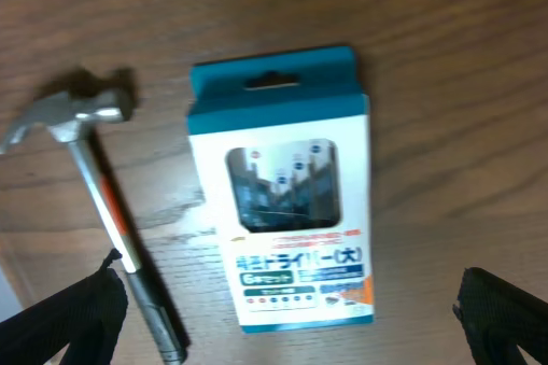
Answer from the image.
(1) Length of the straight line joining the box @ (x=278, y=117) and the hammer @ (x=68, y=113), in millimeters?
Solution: They're about 94 mm apart.
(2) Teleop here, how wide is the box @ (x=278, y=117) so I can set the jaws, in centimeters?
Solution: I'd say 7.5 cm.
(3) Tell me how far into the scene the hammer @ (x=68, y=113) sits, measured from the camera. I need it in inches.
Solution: I'd say 6.1 in.
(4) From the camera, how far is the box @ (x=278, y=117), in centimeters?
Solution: Close to 14.6 cm.
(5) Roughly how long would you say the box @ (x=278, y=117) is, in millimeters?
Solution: That's around 145 mm.
